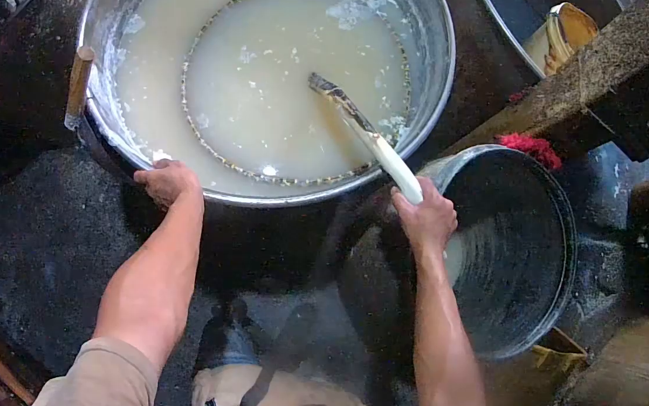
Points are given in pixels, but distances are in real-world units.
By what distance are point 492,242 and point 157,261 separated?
41.02 inches

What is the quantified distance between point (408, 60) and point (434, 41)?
0.100 metres

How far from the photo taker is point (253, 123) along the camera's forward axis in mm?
748

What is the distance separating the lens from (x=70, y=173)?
3.838 ft

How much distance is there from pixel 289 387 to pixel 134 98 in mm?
686

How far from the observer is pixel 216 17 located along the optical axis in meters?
0.765

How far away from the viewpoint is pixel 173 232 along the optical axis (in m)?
0.401

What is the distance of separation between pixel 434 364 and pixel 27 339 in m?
1.242

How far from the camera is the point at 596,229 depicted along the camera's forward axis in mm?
1528

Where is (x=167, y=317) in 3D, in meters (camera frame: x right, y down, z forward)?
(-0.138, 0.108, 0.296)

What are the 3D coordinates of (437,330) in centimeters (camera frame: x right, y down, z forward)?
(14.7, 16.2, 42.3)

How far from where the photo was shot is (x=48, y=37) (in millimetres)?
678

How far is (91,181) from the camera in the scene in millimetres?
1217

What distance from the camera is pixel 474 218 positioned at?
1208 mm

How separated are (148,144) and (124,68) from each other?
8.45 inches

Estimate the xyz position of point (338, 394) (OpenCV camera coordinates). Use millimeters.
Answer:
(36, 340, 578)

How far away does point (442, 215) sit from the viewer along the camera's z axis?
51.9 cm
